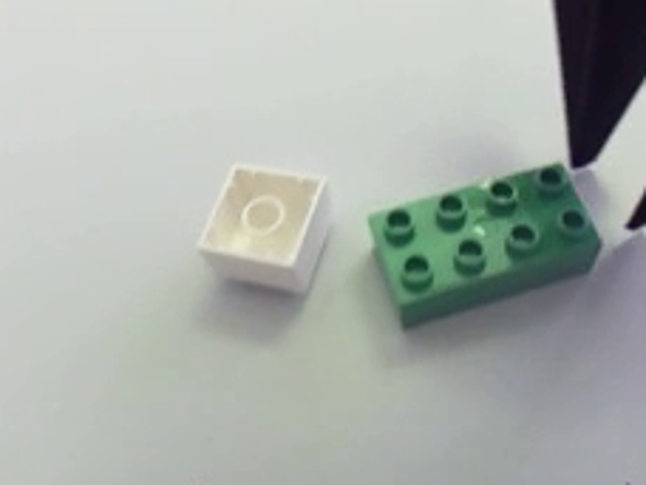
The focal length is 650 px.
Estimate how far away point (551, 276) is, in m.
0.191
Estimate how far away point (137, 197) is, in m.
0.216
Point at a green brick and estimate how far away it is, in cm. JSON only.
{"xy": [491, 242], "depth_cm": 18.2}
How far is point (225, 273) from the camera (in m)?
0.194
